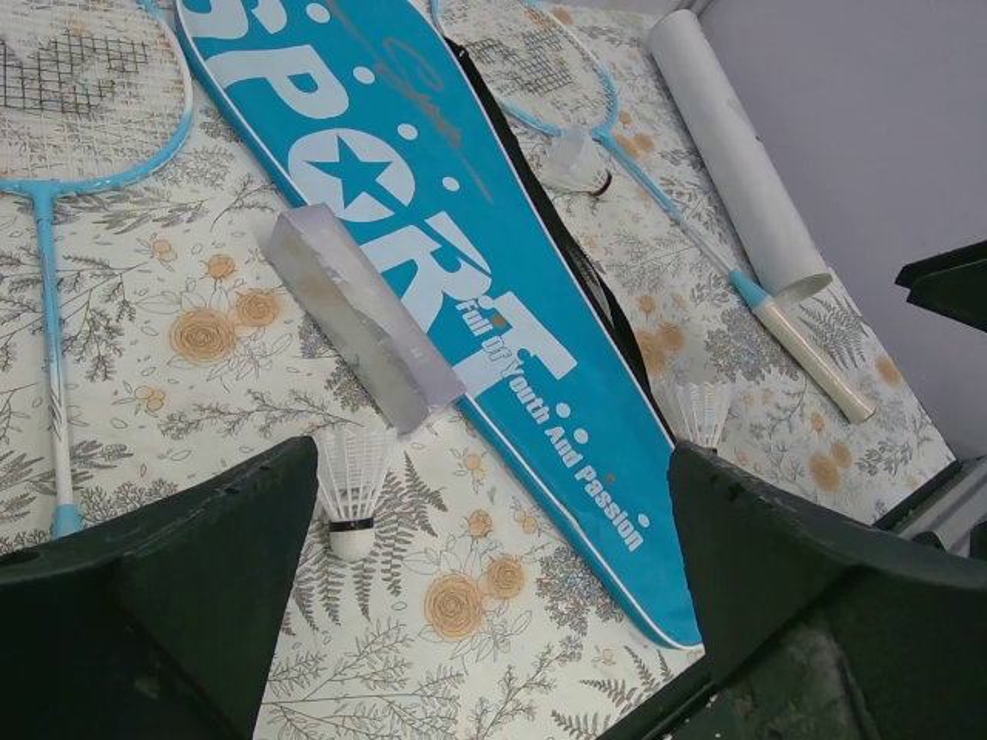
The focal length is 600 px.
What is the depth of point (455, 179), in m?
0.526
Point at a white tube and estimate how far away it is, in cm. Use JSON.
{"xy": [790, 269], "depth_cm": 62.5}
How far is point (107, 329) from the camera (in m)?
0.365
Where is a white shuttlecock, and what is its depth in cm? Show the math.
Position in the image: (355, 455)
Edges: (356, 429), (356, 560)
Apparent size = 560 - 429 = 131 px
Real size ≈ 7.9 cm
Depth = focal length · real size / apparent size = 600 · 7.9 / 131 = 36.2 cm
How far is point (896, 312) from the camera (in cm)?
76.9
